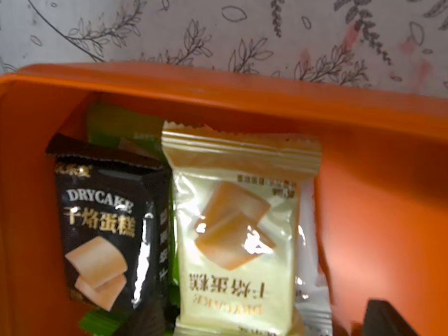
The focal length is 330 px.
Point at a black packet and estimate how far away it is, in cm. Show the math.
Position in the image: (112, 185)
Edge pixels: (104, 309), (109, 148)
Apparent size = √((109 − 104)² + (309 − 148)²) = 161 px
True size ≈ 6.4 cm
Depth = focal length × true size / apparent size = 330 × 6.4 / 161 = 13.1 cm
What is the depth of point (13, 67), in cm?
16.1
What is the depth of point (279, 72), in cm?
13.2
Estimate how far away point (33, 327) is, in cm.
13.1
